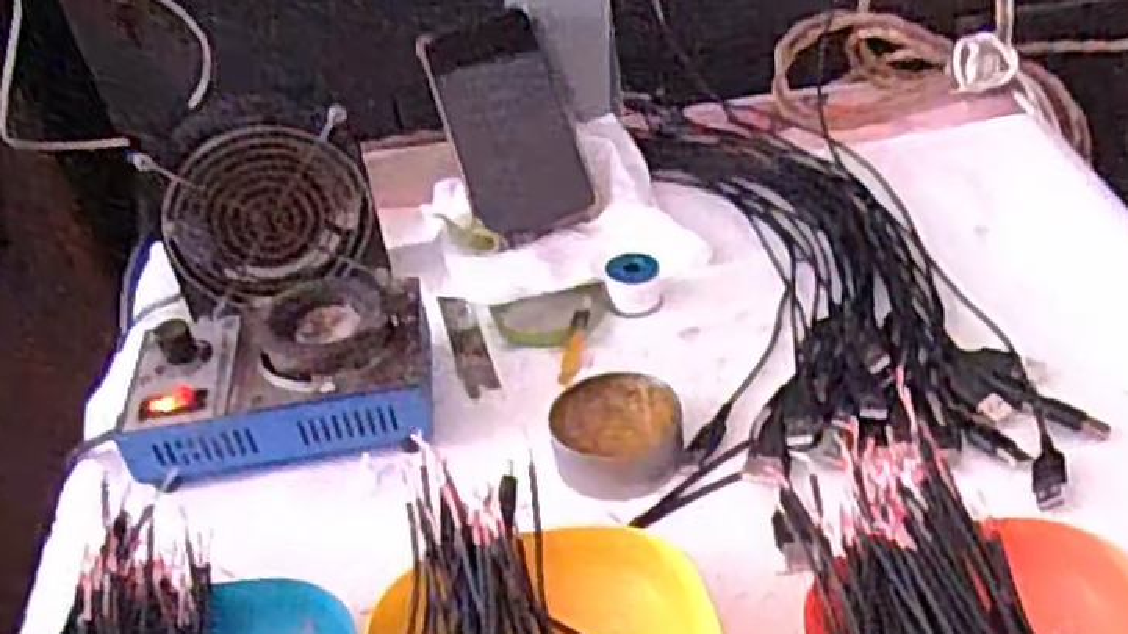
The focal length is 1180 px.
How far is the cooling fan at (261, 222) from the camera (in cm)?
66.5
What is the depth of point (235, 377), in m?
0.579
